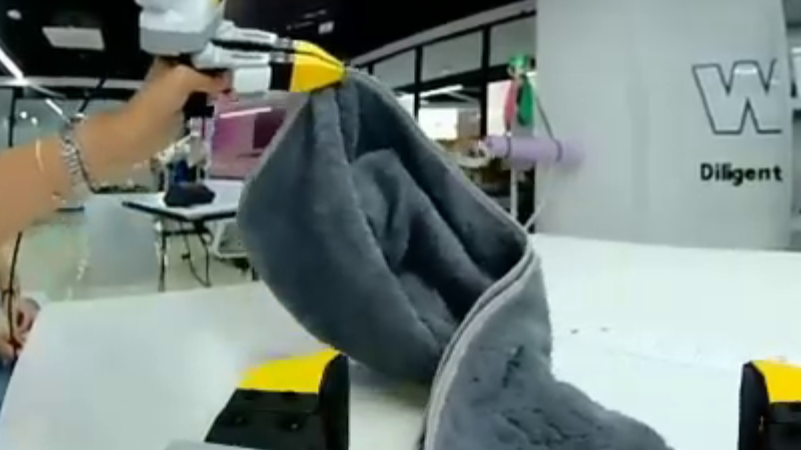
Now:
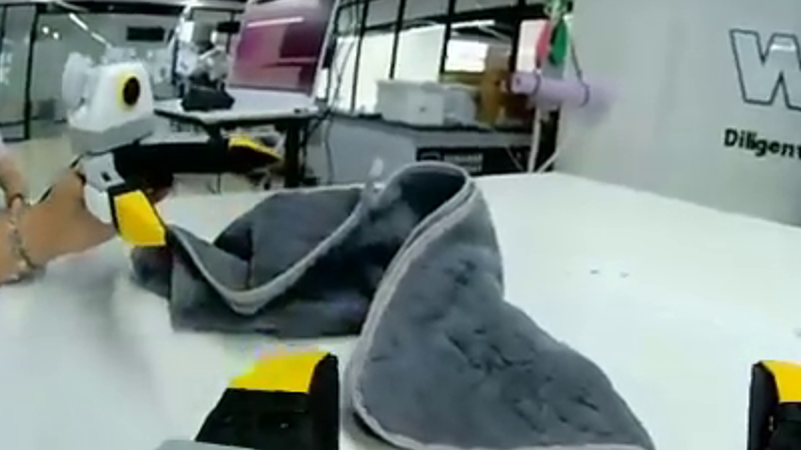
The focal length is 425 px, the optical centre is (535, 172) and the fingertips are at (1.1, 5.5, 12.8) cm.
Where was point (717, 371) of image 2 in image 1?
[707, 406]
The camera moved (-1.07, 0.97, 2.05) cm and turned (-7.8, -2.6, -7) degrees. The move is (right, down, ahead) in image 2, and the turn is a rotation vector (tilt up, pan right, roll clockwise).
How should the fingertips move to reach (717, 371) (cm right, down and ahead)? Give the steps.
Match in image 1: (707, 406)
Lens distortion: too large to triangulate
Estimated depth ~ 26.1 cm
Right of the camera ~ 13.1 cm
Down from the camera ~ 14.3 cm
From the fingertips = (right, down, depth) - fingertips = (13.1, 14.3, 26.1) - (1.1, 5.5, 12.8) = (12.0, 8.8, 13.3) cm
Between the fingers? no
